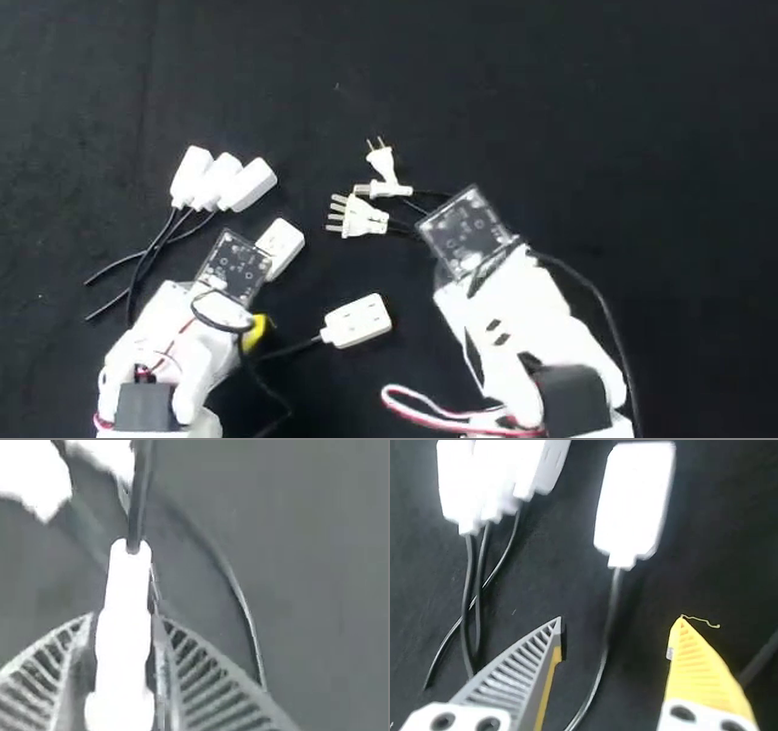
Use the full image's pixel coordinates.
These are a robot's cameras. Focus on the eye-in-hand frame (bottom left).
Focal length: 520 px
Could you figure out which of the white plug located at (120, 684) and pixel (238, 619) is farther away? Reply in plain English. Seen from the camera, of the white plug located at (120, 684) and pixel (238, 619) the further one is pixel (238, 619).
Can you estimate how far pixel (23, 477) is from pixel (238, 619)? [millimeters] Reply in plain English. Measured point to point, pixel (238, 619) and pixel (23, 477) are 115 millimeters apart.
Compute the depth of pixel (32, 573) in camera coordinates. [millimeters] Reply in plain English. Relative to the camera, pixel (32, 573) sits at a depth of 214 millimeters.
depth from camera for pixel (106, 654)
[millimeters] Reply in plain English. The camera sees pixel (106, 654) at a depth of 115 millimeters.
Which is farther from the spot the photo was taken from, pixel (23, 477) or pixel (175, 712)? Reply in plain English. For pixel (23, 477) versus pixel (175, 712), the deeper object is pixel (23, 477).
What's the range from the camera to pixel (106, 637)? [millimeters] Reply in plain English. The scene depth at pixel (106, 637) is 115 millimeters.
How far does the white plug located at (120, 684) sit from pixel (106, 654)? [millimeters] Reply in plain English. From pixel (106, 654) to the white plug located at (120, 684) it is 7 millimeters.
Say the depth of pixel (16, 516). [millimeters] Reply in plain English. The scene depth at pixel (16, 516) is 217 millimeters.
